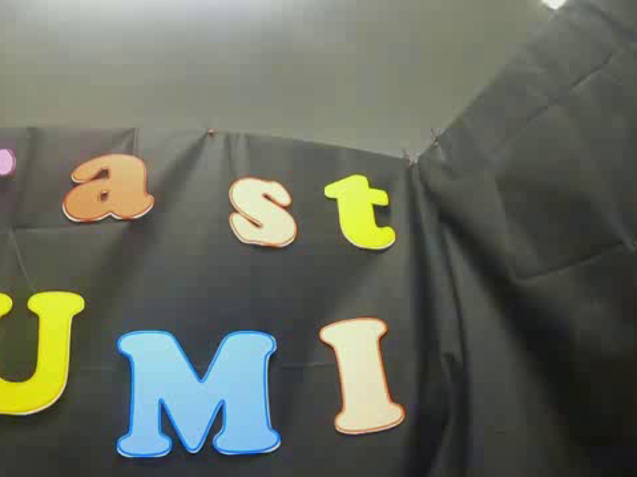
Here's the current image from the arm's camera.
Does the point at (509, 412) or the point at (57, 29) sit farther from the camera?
point at (57, 29)
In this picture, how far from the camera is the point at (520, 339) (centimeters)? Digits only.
87.8
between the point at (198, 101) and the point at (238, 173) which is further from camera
point at (198, 101)
